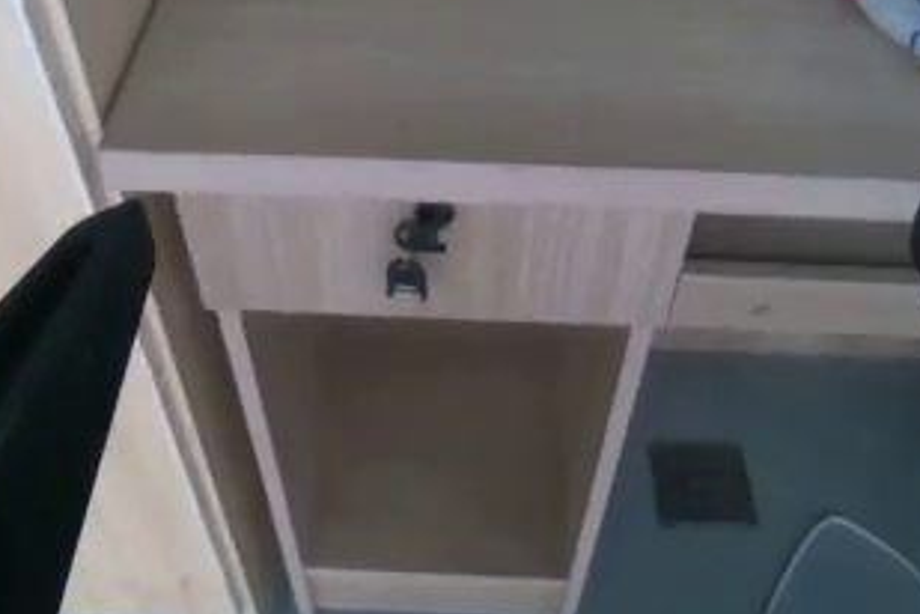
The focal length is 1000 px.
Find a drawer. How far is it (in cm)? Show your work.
Pixel: (540, 263)
Opposite edges: (193, 252), (678, 269)
Apparent size = sqrt((678 - 193)^2 + (269 - 252)^2) = 485 px
Actual size: about 27.5 cm
Distance = focal length * actual size / apparent size = 1000 * 27.5 / 485 = 56.7 cm
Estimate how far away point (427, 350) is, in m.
1.079
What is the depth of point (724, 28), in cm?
57.4
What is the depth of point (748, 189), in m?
0.499
